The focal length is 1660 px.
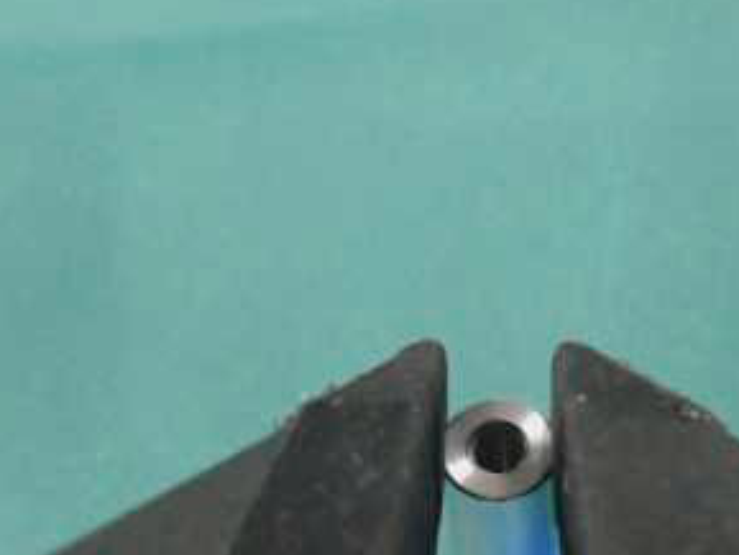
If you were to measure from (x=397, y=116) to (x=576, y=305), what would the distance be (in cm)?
6.1

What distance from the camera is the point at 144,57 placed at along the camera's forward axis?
1.207 ft

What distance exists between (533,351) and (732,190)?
2.19 inches

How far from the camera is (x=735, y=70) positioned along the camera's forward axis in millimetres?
350

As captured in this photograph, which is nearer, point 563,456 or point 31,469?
point 563,456

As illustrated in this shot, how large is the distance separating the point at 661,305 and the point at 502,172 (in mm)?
46

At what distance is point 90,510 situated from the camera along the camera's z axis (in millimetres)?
303

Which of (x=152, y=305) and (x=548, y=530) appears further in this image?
(x=152, y=305)

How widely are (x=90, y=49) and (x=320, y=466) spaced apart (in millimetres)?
267

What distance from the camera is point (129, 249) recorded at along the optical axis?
1.107 ft

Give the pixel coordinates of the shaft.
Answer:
[502,551]

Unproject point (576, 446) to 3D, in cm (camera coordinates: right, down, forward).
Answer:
(1.6, 1.3, 12.8)

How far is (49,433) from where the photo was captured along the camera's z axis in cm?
31.4

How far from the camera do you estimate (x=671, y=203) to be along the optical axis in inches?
13.05

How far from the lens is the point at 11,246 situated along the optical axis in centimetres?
34.1

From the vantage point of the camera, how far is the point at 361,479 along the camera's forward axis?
0.115 metres

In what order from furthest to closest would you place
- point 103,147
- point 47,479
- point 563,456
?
point 103,147 → point 47,479 → point 563,456

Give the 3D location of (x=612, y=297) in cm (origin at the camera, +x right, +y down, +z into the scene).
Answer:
(4.7, 0.4, 32.0)
